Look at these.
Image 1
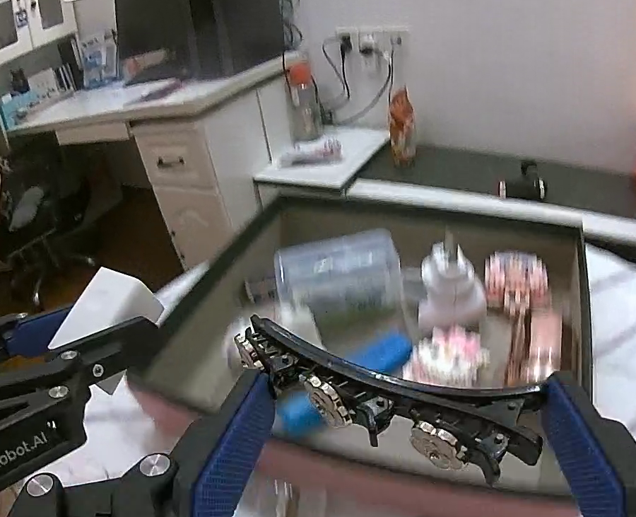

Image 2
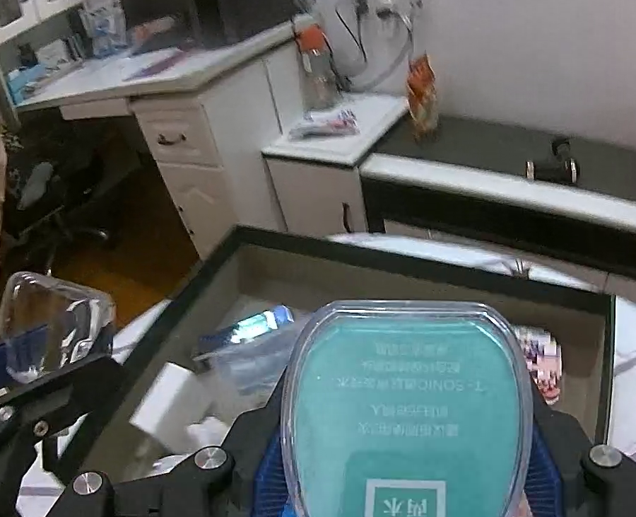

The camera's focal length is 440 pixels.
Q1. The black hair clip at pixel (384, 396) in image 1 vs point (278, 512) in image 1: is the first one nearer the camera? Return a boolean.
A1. true

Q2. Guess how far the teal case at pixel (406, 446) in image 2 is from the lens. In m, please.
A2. 0.082 m.

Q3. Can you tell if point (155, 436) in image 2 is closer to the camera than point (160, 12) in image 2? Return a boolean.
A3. true

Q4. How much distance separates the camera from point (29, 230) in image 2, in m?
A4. Maybe 1.592 m.

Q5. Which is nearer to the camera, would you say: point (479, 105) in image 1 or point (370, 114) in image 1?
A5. The closer one is point (479, 105) in image 1.

